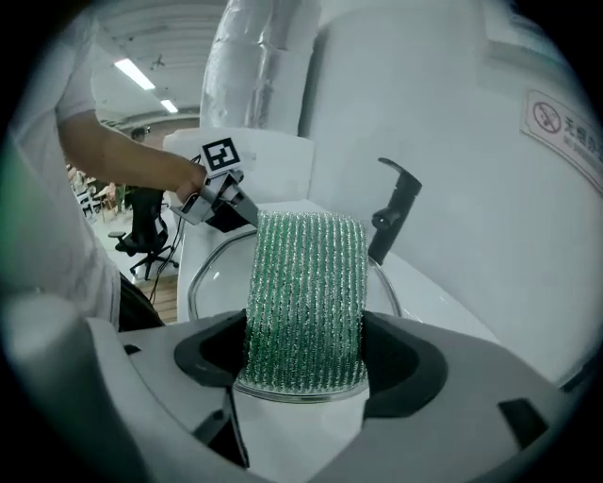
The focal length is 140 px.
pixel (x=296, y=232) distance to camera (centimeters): 9
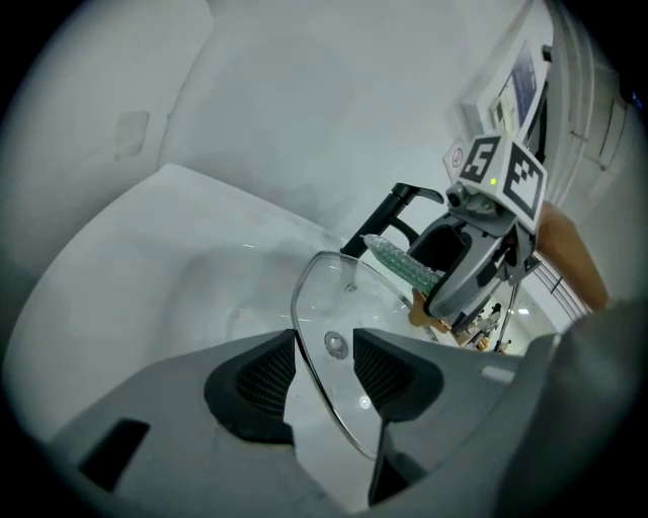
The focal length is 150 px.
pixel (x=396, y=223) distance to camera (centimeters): 25
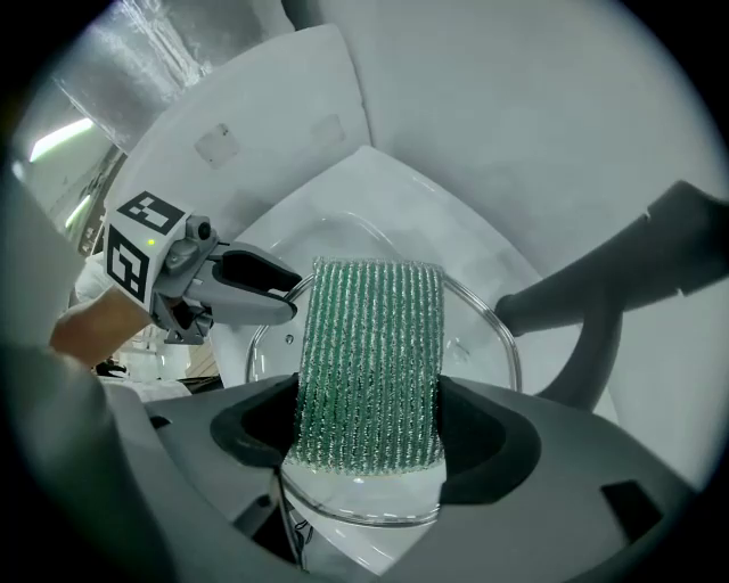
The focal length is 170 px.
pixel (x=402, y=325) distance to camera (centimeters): 8
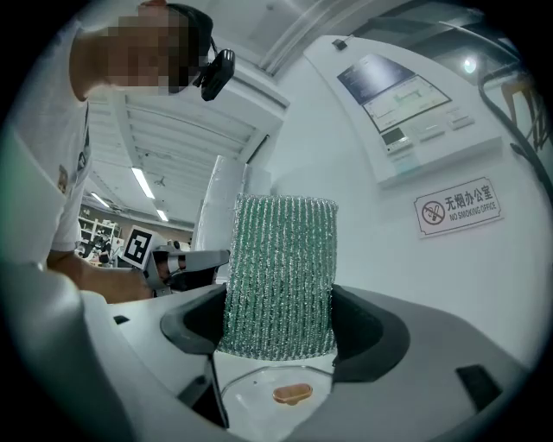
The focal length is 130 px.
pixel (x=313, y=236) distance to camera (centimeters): 10
